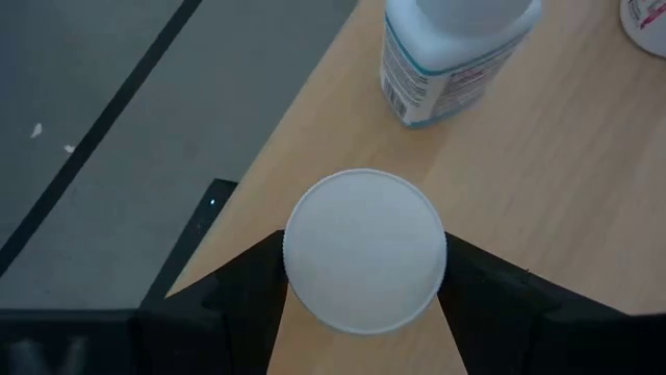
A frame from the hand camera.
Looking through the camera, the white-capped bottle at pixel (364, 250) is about 9.0 centimeters away.
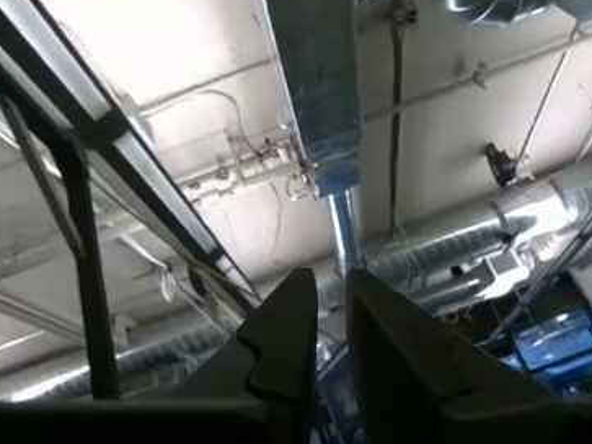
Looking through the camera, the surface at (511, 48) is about 249.0 centimeters away.
